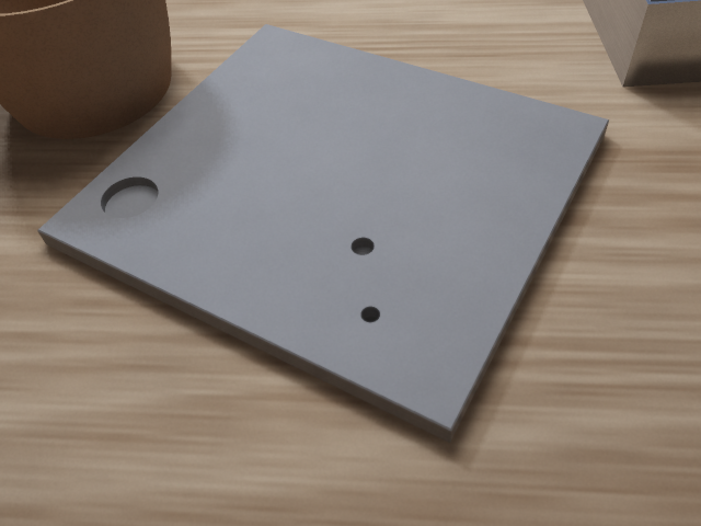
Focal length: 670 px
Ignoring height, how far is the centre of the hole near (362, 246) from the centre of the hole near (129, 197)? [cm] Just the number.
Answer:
9.7
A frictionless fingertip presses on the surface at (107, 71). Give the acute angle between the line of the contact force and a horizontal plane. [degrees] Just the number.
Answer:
7
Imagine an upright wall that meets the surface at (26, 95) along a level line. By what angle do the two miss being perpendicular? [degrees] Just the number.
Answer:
81
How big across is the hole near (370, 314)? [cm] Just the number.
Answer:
0.7
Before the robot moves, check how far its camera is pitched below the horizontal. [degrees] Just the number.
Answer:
51
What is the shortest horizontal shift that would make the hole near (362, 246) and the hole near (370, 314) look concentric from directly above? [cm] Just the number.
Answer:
3.0
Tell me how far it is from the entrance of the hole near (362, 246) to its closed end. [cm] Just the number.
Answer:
0.5
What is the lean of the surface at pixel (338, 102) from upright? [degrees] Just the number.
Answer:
90
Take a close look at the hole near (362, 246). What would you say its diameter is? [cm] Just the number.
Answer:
0.8
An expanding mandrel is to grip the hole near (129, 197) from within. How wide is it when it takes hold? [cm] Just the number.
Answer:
2.3
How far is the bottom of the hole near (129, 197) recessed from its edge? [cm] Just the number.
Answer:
0.5
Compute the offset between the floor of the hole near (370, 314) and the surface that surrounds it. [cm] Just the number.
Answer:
0.6
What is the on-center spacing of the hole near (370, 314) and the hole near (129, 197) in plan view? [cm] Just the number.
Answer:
11.2
